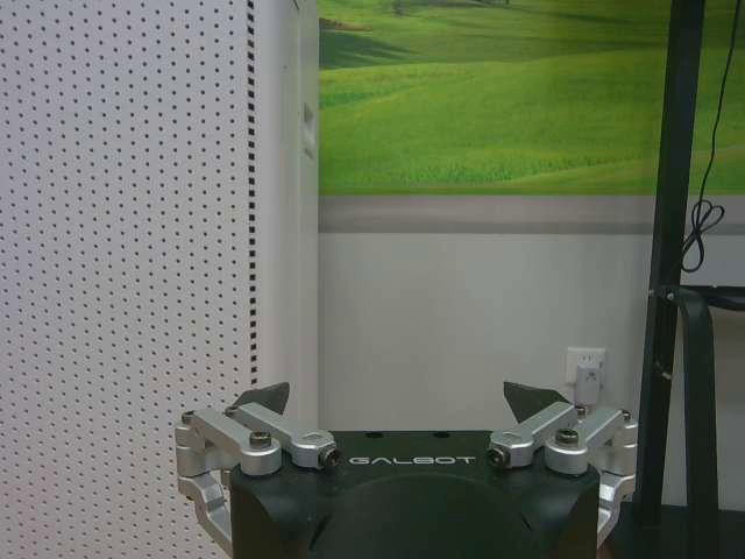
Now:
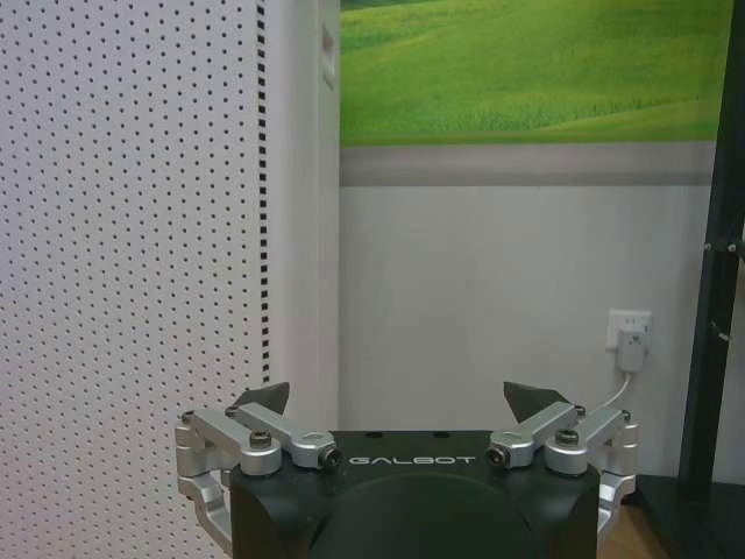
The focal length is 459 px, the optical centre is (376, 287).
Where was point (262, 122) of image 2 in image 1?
[251, 203]
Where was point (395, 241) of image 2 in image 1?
[369, 284]
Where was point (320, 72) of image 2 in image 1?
[302, 147]
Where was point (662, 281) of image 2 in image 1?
[614, 320]
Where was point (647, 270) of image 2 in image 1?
[600, 311]
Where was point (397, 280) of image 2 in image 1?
[371, 320]
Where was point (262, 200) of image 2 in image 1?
[251, 273]
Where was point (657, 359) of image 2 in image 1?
[611, 392]
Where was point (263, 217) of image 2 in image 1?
[252, 287]
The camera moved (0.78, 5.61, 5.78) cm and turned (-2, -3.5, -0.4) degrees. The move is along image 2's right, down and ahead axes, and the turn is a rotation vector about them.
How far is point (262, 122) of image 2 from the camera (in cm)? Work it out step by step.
Match in image 1: (251, 203)
Lens distortion: small
Without the rotation = (251, 203) rotated by (2, 3.5, 0.4) degrees = (281, 187)
Shift in y = 187 - 122 = 65 px
Pixels from centre = 187 - 287 = -100 px
Depth = (focal length × move down - pixels from centre × move ahead) / shift = (459 × 5.61 - (-100) × 5.78) / 65 = (2574.99 - (-578)) / 65 = 3152.99 / 65 = 48.5 cm
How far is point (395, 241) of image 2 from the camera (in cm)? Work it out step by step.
Match in image 1: (369, 284)
Lens distortion: small
Without the rotation = (369, 284) rotated by (2, 3.5, 0.4) degrees = (397, 268)
Shift in y = 268 - 241 = 27 px
Pixels from centre = 268 - 287 = -19 px
Depth = (focal length × move down - pixels from centre × move ahead) / shift = (459 × 5.61 - (-19) × 5.78) / 27 = (2574.99 - (-109.82)) / 27 = 2684.81 / 27 = 99.4 cm
